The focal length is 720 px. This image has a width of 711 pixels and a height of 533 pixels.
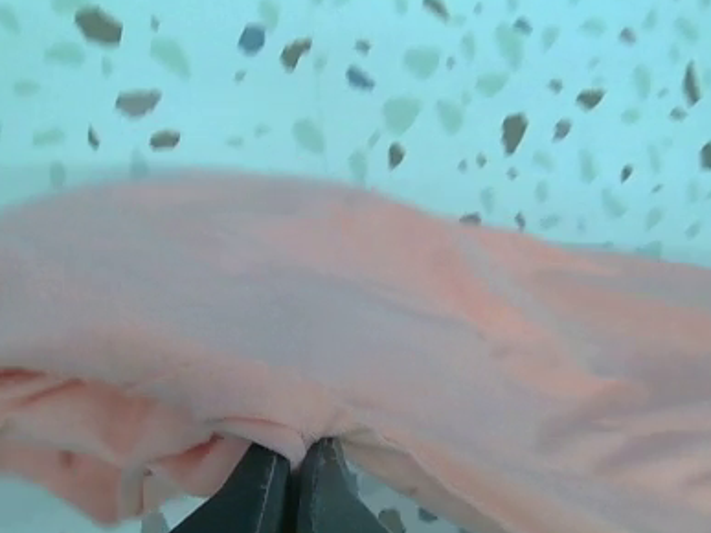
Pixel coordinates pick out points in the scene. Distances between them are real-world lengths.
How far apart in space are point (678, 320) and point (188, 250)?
22.1cm

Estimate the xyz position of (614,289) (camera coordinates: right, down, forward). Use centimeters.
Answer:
(11.9, 1.1, 33.2)

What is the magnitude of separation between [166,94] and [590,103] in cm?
24.0

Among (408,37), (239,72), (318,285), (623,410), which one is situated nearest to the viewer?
(318,285)

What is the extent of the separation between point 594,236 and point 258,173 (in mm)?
196

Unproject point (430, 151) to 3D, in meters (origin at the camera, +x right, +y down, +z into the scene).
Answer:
(0.039, -0.059, 0.381)

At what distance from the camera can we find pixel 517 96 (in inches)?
15.99

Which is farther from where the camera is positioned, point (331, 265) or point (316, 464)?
point (331, 265)

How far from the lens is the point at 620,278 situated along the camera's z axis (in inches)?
13.23

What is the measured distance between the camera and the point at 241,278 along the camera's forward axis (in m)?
0.27

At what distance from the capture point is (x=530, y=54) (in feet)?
1.36

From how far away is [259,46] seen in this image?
35.7 centimetres

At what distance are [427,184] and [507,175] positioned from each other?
0.05 m

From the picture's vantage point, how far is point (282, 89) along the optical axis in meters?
0.36

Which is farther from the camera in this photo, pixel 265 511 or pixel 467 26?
pixel 467 26

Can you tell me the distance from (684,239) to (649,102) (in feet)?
0.28

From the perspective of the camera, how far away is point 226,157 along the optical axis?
1.120 ft

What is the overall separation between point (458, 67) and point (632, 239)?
0.462 feet

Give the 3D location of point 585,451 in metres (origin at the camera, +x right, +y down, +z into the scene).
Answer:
(0.096, 0.077, 0.295)

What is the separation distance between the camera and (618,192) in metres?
0.42

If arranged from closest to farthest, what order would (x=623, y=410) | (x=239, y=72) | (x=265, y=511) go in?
(x=265, y=511) → (x=623, y=410) → (x=239, y=72)

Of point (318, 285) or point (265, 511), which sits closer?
point (265, 511)

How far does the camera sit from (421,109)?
0.38 m
